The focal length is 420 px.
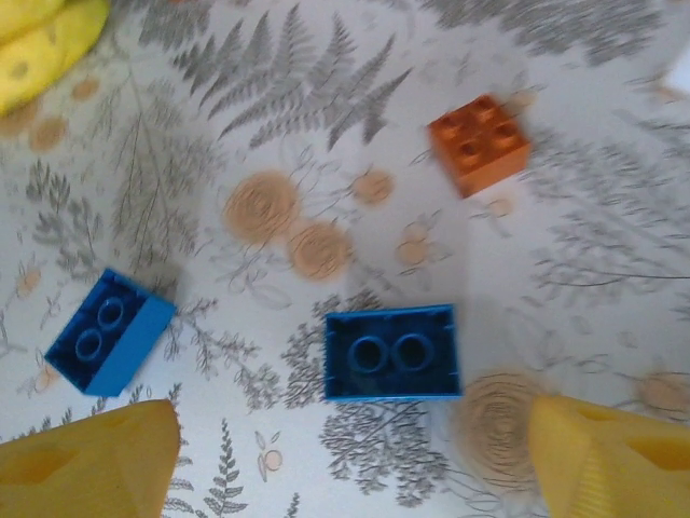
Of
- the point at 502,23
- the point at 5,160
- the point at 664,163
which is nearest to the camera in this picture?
the point at 664,163

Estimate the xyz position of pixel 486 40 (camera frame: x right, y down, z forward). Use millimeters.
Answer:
(72, -113, 216)

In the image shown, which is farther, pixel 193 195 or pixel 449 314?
pixel 193 195

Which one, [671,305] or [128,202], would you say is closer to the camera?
[671,305]

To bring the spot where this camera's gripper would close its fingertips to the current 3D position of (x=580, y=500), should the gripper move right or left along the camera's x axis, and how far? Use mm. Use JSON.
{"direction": "right", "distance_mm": 40}

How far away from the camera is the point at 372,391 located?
147 millimetres

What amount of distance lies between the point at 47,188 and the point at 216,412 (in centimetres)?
18.5

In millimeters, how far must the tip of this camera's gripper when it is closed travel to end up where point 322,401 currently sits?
82

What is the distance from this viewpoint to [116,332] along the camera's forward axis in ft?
0.61

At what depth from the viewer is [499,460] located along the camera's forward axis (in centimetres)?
14.9

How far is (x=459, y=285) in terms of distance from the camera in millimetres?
174

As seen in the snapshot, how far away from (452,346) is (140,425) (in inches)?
3.95

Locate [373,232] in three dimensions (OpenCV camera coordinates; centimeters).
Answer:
(1.2, -1.2, 19.2)

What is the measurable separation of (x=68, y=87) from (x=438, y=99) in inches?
9.99

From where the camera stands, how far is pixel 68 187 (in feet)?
0.83

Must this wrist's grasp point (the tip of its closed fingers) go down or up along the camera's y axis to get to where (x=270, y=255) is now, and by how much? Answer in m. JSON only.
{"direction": "up", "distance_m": 0.037}

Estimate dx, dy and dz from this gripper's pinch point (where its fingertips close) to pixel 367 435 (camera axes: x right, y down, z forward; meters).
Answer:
(0.006, 0.033, 0.069)

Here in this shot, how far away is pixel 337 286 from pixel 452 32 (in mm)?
150

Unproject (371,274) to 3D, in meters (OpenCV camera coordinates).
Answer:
(0.010, 0.007, 0.185)

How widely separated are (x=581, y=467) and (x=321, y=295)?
127 mm

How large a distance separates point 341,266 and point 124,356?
103 millimetres

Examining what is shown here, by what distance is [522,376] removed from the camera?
0.16 metres

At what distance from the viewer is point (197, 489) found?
0.558 feet

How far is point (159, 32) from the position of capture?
0.936 feet

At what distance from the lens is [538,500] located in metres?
0.14

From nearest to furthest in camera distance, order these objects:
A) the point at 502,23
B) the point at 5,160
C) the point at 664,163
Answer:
the point at 664,163
the point at 502,23
the point at 5,160
